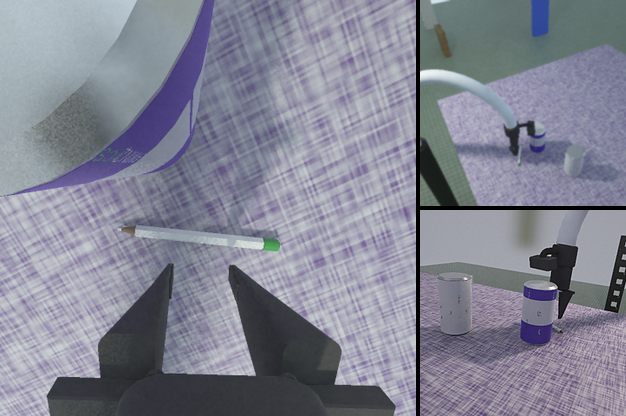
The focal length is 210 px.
[INFO] the pencil seen at (203,237) distance from the can seen at (48,92) (centimetres): 12.8
[INFO] foreground pick, the can seen at (48,92) vs the spot at (344,209): can seen at (48,92)
[INFO] the spot at (71,350) or the spot at (315,66) farther away: spot at (71,350)
[INFO] the pencil seen at (203,237) observed depth (centimetres): 14.2
[INFO] the spot at (179,200) depth value (centimetres): 14.3
[INFO] estimated depth of the spot at (404,79) (centimetres): 14.2
[INFO] the spot at (22,303)–the spot at (367,353) distance (centimetres): 26.8
[INFO] the spot at (22,303) depth value (centimetres): 14.7
